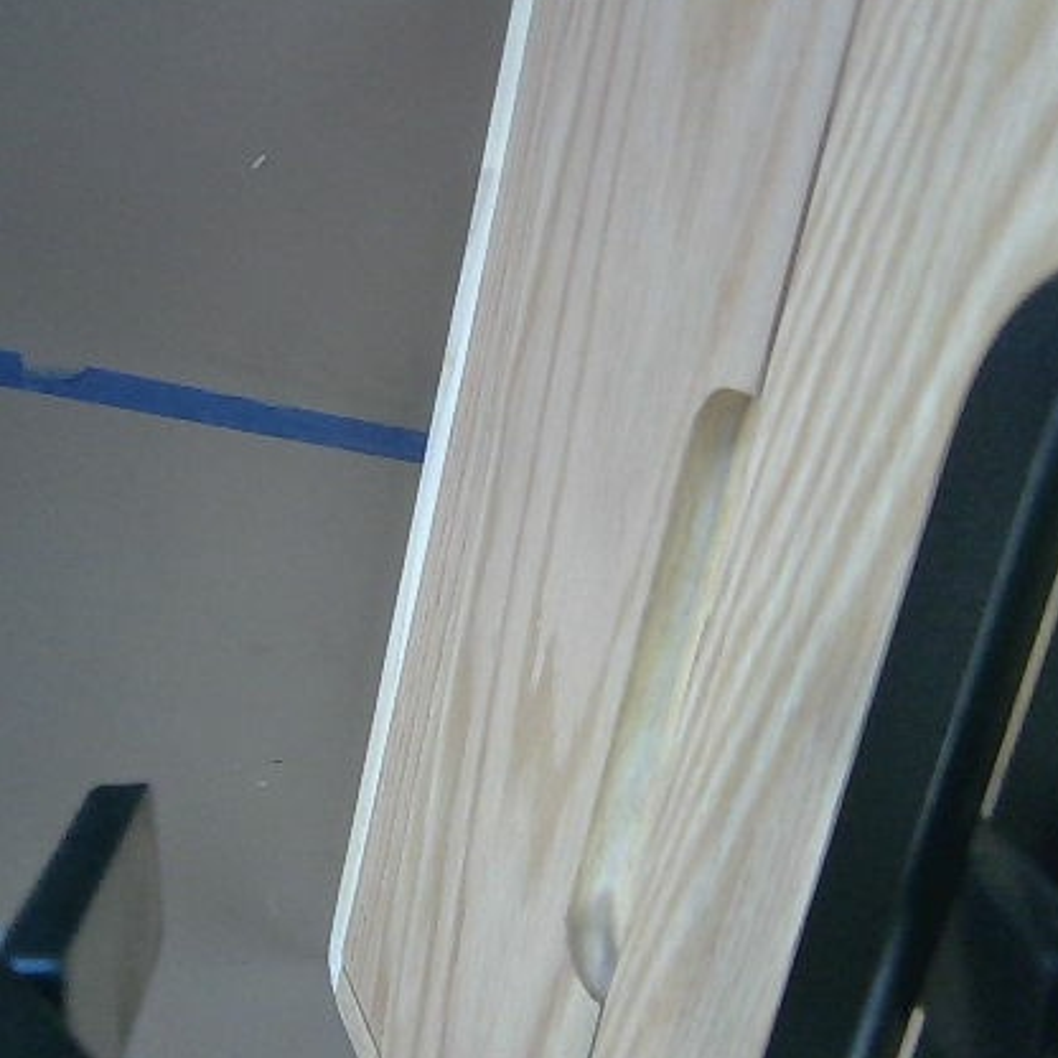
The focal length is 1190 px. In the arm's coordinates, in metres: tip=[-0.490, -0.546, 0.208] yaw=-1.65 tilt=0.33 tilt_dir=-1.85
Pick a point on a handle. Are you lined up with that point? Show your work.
Handle: pixel (916, 764)
Spot straight below the gripper: (252, 485)
Error right in the picture ≈ 0.028 m
Error up in the picture ≈ 0.023 m (as if seen from straight overhead; perspective puts the point's pixel below the landing spot)
Picture right, in the arm's axes = (cos(yaw), sin(yaw)) = (cos(-1.65), sin(-1.65)) = (-0.079, -0.997)
Picture up, in the arm's axes = (-sin(yaw), cos(yaw)) = (0.997, -0.079)
Move = error right × picture right + error up × picture up = 0.028 × (-0.079, -0.997) + 0.023 × (0.997, -0.079) = (0.021, -0.030) m
Target = tip + move = (-0.490, -0.546) + (0.021, -0.030) = (-0.469, -0.576) m
Length of the move = √(0.021² + (-0.030)²) = 0.037 m
Lined up (within 0.02 m)? 0.037 ≥ 0.02, so no
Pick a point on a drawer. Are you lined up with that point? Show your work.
Drawer: pixel (977, 164)
Spot straight below the gripper: (252, 485)
Error right in the picture ≈ 0.076 m
Error up in the picture ≈ 0.083 m
Picture right, in the arm's axes = (cos(yaw), sin(yaw)) = (cos(-1.65), sin(-1.65)) = (-0.079, -0.997)
Picture up, in the arm's axes = (-sin(yaw), cos(yaw)) = (0.997, -0.079)
Move = error right × picture right + error up × picture up = 0.076 × (-0.079, -0.997) + 0.083 × (0.997, -0.079) = (0.077, -0.082) m
Target = tip + move = (-0.490, -0.546) + (0.077, -0.082) = (-0.413, -0.628) m
Length of the move = √(0.077² + (-0.082)²) = 0.112 m
Lined up (within 0.02 m)? 0.112 ≥ 0.02, so no
